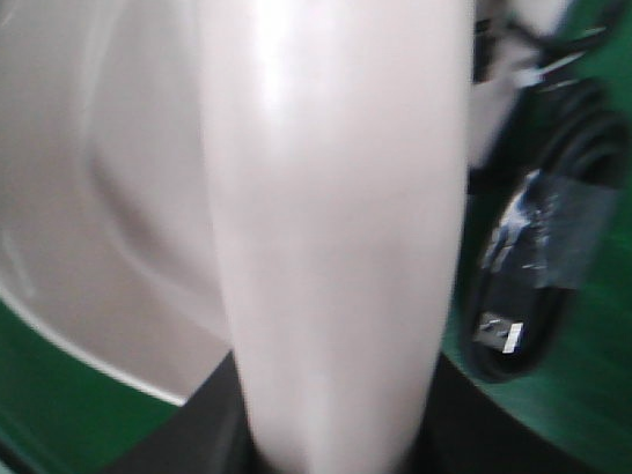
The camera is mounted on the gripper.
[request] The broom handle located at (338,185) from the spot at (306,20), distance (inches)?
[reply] 0.8 inches
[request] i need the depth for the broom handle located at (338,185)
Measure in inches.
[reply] 2.8 inches
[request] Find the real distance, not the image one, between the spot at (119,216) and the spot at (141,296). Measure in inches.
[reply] 1.4 inches
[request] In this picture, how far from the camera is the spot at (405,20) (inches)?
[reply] 2.7 inches
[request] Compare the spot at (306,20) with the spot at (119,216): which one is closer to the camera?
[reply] the spot at (306,20)
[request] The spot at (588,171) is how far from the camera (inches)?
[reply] 8.3 inches
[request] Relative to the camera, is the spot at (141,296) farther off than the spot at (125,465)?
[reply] yep
